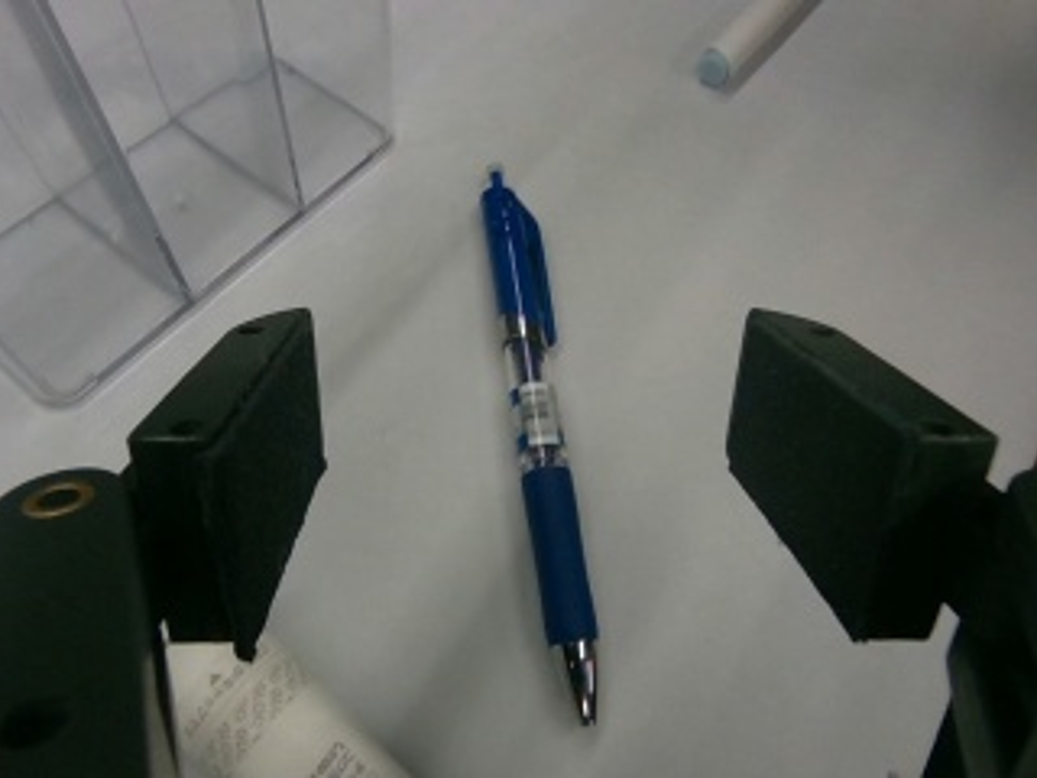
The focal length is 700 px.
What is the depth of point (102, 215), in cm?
14.5
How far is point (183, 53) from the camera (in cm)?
13.6
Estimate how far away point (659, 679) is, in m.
0.153
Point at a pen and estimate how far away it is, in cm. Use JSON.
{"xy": [510, 225], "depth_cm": 19.5}
